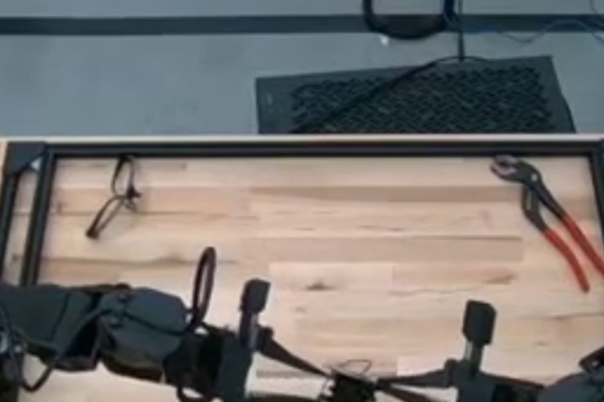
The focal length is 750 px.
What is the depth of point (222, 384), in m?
0.66
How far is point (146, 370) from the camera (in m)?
0.71
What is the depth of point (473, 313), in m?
0.70
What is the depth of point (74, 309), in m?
0.70
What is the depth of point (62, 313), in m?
0.70
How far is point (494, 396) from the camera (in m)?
0.64
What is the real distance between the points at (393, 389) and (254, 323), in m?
0.15
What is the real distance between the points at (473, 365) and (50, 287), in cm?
40.7
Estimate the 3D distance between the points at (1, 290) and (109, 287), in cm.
9.7
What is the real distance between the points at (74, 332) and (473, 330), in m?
0.37
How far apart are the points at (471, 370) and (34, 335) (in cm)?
40.9
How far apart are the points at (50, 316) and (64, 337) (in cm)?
2.4
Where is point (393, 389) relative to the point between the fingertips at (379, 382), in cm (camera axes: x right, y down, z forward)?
1.3, 0.5, -1.3
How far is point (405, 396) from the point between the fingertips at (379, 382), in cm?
3.2
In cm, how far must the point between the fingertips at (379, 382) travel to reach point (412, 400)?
4.0
